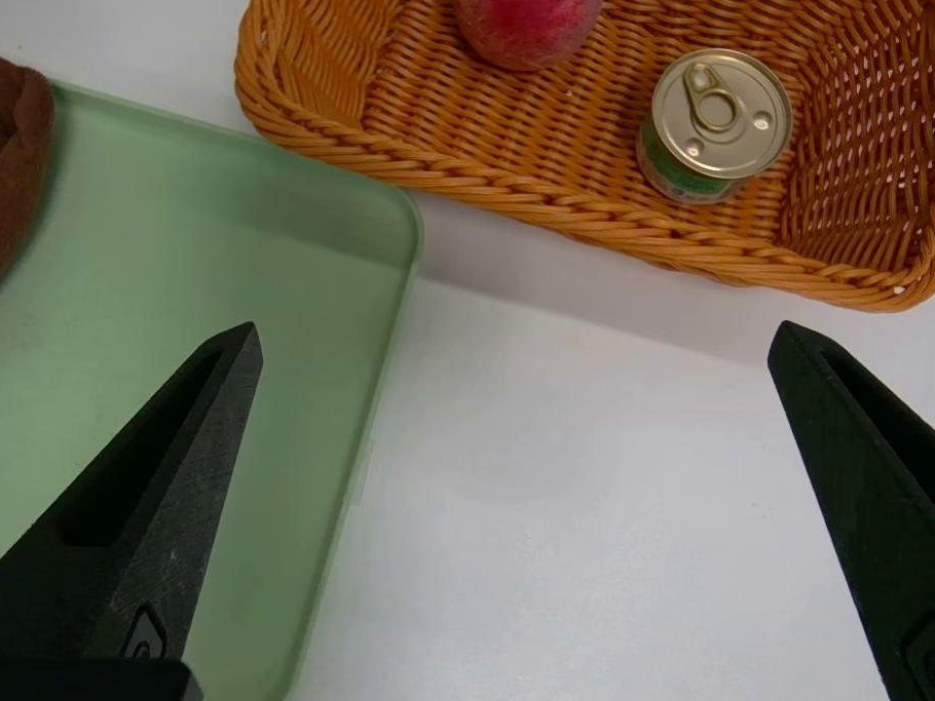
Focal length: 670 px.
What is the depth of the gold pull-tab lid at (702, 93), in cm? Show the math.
True span ≈ 3.4 cm
Endpoints: (686, 73), (731, 129)
Span in pixels = √((731 − 686)² + (129 − 73)²) = 72 px
Depth = focal length × true span ÷ span in pixels = 670 × 3.4 ÷ 72 = 31.6 cm
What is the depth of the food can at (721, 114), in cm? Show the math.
True span ≈ 7.3 cm
Endpoints: (687, 203), (745, 54)
Span in pixels = √((745 − 687)² + (203 − 54)²) = 160 px
Depth = focal length × true span ÷ span in pixels = 670 × 7.3 ÷ 160 = 30.6 cm
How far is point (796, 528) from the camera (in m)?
0.330
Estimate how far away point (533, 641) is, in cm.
30.7
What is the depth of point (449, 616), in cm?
30.6
